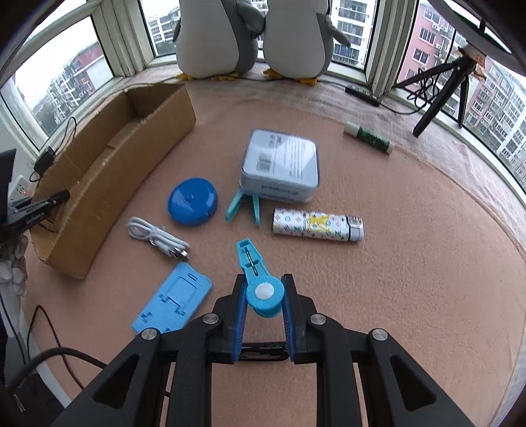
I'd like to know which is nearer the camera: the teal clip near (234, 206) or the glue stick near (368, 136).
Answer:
That's the teal clip.
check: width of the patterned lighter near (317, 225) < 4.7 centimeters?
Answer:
Yep
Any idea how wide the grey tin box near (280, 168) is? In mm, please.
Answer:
About 68 millimeters across.
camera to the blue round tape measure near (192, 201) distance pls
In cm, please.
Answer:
18.1 centimeters.
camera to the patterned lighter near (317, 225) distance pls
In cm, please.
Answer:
About 17.0 centimeters.
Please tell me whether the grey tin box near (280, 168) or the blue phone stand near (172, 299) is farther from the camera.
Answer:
It's the grey tin box.
